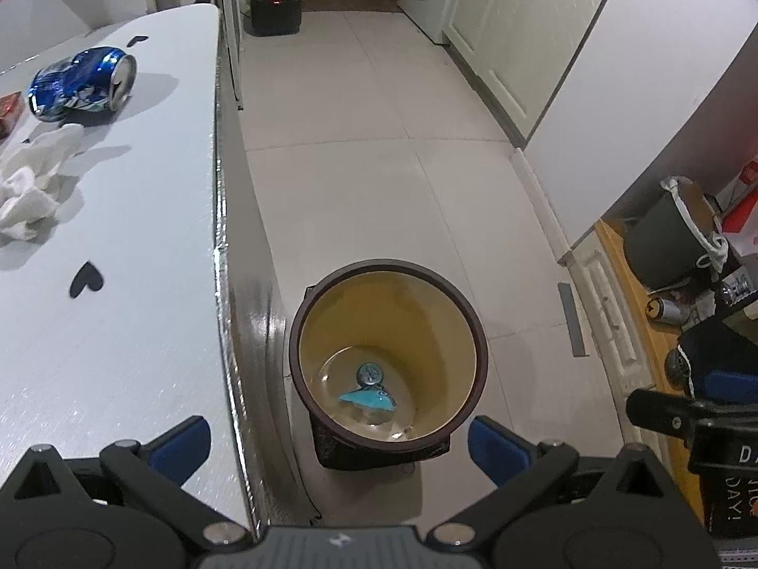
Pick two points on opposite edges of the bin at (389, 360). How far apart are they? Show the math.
True span ≈ 24.6 cm
Edges: (292, 378), (487, 345)
Apparent span = √((487 - 292)² + (378 - 345)²) = 198 px
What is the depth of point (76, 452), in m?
0.174
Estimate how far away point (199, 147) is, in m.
0.255
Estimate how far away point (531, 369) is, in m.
1.019
